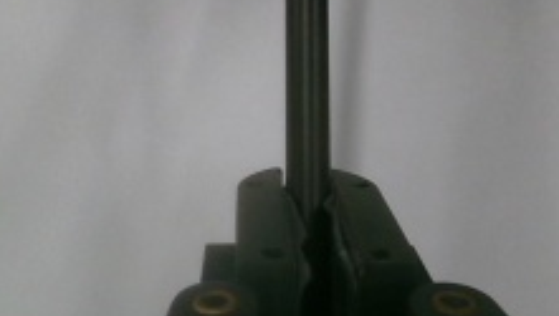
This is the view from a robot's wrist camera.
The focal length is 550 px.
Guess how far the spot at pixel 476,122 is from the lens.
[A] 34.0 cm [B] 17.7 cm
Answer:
[B]
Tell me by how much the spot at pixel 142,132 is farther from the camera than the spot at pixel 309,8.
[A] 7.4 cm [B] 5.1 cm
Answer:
[A]
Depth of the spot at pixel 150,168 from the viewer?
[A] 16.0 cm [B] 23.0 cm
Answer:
[A]
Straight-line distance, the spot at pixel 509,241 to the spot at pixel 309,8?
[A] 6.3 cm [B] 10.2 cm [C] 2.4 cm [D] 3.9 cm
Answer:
[B]
